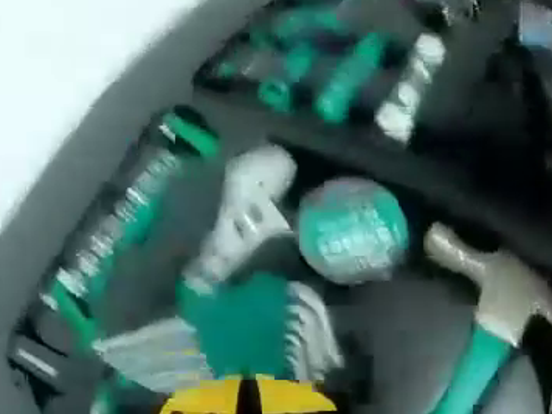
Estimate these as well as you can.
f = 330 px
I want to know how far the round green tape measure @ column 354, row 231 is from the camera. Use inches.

about 6.1 in

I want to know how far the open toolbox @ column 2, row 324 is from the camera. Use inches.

about 10.6 in

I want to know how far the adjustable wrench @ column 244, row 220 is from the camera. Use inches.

about 7.2 in

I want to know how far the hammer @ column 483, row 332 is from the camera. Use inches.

about 4.5 in

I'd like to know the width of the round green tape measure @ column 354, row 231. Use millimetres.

about 57 mm

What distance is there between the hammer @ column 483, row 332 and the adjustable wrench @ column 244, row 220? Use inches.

about 5.3 in

